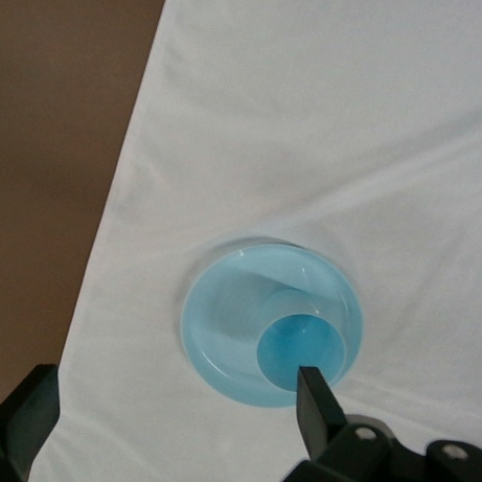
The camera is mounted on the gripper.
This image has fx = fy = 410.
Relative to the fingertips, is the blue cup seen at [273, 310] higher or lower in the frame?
Higher
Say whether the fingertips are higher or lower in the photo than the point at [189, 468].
Higher
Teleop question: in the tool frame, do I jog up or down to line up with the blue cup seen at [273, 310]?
Down
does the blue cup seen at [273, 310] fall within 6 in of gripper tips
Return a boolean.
False
